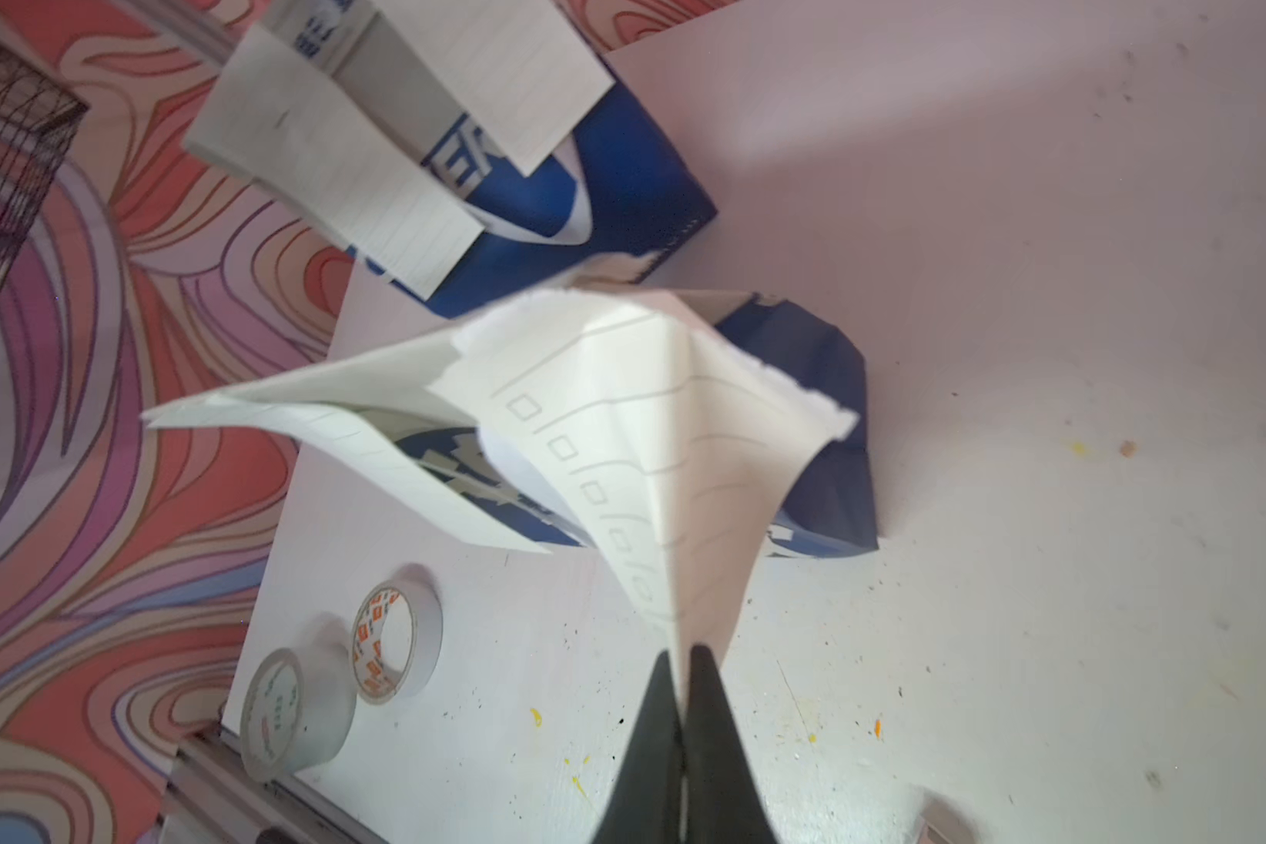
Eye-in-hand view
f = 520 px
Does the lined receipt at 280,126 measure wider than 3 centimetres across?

yes

